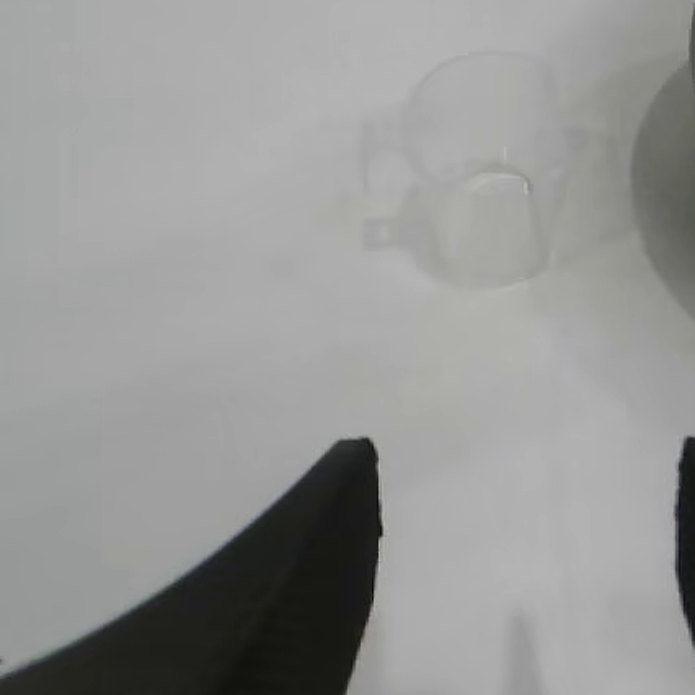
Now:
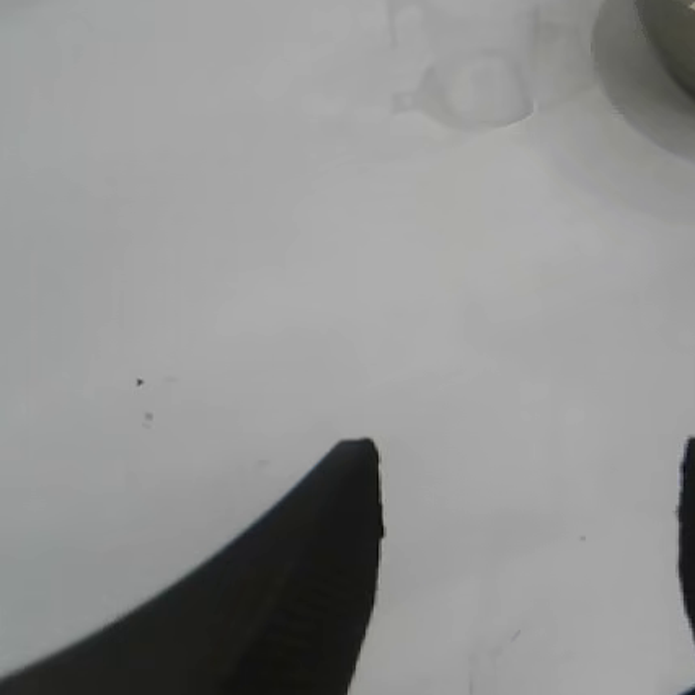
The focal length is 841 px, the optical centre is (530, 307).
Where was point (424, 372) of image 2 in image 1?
[372, 677]
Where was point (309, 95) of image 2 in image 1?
[257, 211]
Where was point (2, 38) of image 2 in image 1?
out of view
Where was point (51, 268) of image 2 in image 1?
out of view
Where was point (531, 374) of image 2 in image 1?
[515, 693]
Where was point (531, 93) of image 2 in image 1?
[548, 235]
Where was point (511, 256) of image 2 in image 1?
[503, 494]
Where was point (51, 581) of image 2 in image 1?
out of view
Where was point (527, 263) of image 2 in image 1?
[524, 507]
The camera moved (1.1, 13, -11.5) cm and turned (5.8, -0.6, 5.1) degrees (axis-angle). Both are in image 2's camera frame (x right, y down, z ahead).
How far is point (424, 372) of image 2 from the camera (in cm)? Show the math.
Match in image 1: (372, 677)
Lens distortion: small
With the camera's turn undone = (372, 677) rotated by (-5.8, 0.6, -5.1) degrees = (412, 796)
Disparity in y = 796 - 372 = 424 px
Pixels from centre = 796 - 307 = 489 px
Depth = (focal length × move down - pixels from centre × move ahead) / disparity = (841 × 13 - 489 × (-11.5)) / 424 = (10933 - (-5623.5)) / 424 = 16556.5 / 424 = 39.0 cm
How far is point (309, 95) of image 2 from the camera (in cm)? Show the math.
Match in image 1: (257, 211)
Lens distortion: small
With the camera's turn undone = (257, 211) rotated by (-5.8, 0.6, -5.1) degrees = (264, 321)
Disparity in y = 321 - 95 = 226 px
Pixels from centre = 321 - 307 = 14 px
Depth = (focal length × move down - pixels from centre × move ahead) / disparity = (841 × 13 - 14 × (-11.5)) / 226 = (10933 - (-161)) / 226 = 11094 / 226 = 49.1 cm
